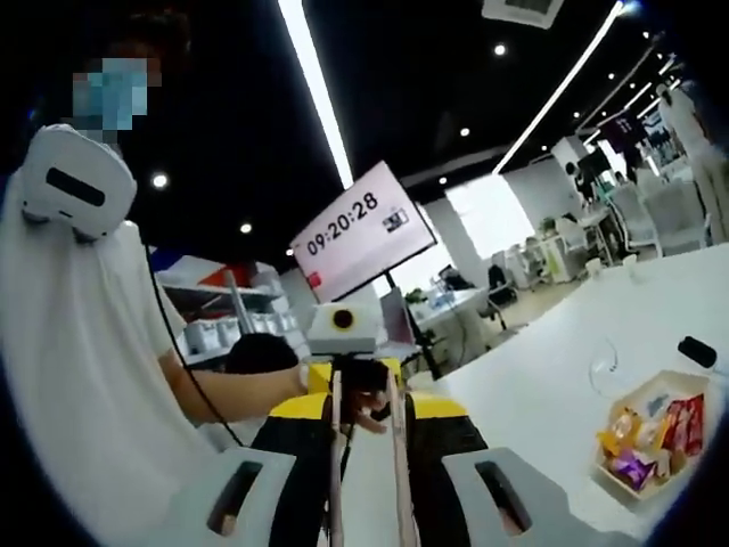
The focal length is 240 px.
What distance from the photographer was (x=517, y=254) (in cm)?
390.2

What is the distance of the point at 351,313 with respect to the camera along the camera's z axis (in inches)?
11.04

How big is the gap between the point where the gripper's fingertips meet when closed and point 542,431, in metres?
0.37

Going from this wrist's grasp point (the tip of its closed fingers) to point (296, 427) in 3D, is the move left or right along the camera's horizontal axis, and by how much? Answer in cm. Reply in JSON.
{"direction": "left", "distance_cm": 3.7}

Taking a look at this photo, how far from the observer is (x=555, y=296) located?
2.65 metres

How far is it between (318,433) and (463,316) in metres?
2.35

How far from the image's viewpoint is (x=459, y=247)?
4847 millimetres

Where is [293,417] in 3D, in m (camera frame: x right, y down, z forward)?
(-0.029, 0.052, 0.079)

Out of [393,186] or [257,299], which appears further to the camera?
[257,299]

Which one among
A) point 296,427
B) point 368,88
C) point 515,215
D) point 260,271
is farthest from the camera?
point 515,215

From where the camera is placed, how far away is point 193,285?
63.48 inches

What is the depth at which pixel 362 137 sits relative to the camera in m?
2.66

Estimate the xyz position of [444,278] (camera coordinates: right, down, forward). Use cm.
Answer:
(147.3, -6.6, 454.1)

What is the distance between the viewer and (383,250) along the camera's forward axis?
872 millimetres

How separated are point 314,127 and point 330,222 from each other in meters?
1.95

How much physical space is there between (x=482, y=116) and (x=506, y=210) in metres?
2.43

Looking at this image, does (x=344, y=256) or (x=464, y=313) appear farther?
(x=464, y=313)

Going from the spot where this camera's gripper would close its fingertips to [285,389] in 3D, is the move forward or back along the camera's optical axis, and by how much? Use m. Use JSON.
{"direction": "forward", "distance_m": 0.217}

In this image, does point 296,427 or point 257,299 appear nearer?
point 296,427

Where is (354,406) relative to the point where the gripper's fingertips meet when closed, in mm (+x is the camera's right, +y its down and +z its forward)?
(-28, 90, 128)

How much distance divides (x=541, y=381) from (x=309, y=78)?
1.99 m

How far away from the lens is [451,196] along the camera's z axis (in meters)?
4.98

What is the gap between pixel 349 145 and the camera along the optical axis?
8.866 feet

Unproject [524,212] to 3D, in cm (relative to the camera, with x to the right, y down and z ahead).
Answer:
(358.4, -160.3, 457.1)

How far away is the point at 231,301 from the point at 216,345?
30.68 inches

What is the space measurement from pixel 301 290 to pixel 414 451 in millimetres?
5137

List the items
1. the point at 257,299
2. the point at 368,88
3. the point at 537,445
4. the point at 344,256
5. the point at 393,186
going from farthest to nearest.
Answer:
1. the point at 257,299
2. the point at 368,88
3. the point at 344,256
4. the point at 393,186
5. the point at 537,445
